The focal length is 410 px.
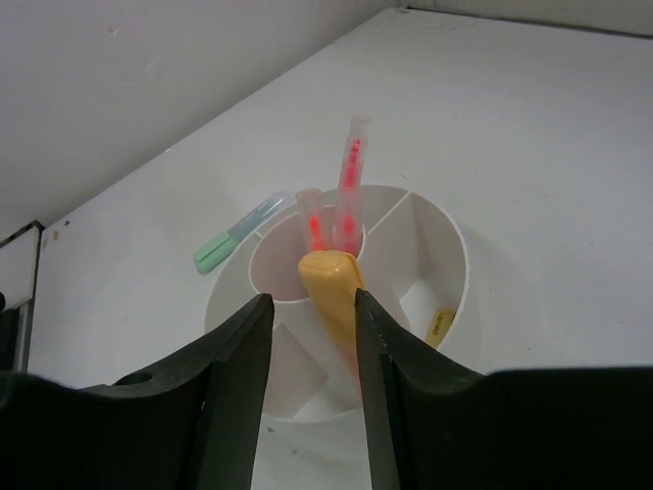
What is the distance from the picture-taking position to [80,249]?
0.542m

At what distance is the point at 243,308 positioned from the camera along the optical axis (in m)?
0.123

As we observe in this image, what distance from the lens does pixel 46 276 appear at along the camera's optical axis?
0.528 m

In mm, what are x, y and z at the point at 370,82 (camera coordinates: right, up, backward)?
(58, 226, -548)

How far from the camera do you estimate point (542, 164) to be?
0.335m

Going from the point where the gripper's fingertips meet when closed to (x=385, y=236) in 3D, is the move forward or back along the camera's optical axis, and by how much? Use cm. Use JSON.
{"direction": "forward", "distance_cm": 8.8}

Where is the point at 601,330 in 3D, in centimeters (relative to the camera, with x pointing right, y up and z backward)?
(16.0, -4.8, -23.4)

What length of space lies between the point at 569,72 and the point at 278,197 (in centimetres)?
32.4

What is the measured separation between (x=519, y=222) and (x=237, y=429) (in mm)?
278

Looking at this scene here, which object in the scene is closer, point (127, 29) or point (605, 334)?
point (605, 334)

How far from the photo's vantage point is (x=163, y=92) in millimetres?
638

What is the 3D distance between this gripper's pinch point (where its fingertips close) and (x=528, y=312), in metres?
0.173

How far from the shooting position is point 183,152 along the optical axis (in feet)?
2.047

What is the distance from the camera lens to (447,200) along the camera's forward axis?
0.348 metres

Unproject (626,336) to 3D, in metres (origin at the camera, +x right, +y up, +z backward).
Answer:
(0.170, -0.050, -0.227)

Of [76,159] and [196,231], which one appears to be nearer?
[196,231]

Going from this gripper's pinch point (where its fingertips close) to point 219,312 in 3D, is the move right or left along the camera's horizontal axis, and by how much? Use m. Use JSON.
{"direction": "left", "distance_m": 0.060}

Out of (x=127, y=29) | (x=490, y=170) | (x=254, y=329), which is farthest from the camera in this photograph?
(x=127, y=29)

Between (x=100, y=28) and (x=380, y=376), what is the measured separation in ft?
2.215

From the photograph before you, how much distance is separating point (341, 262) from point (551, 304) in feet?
0.603

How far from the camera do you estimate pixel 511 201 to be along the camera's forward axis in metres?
0.322

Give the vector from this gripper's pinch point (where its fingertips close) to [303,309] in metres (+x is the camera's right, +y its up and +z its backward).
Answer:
(-0.006, -0.008, -0.030)

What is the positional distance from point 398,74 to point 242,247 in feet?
1.272

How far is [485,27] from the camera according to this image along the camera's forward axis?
53.3 centimetres

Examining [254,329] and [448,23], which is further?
[448,23]

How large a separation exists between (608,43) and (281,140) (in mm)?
377

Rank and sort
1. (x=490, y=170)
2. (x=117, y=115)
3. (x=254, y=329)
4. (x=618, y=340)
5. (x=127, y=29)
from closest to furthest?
(x=254, y=329) < (x=618, y=340) < (x=490, y=170) < (x=127, y=29) < (x=117, y=115)
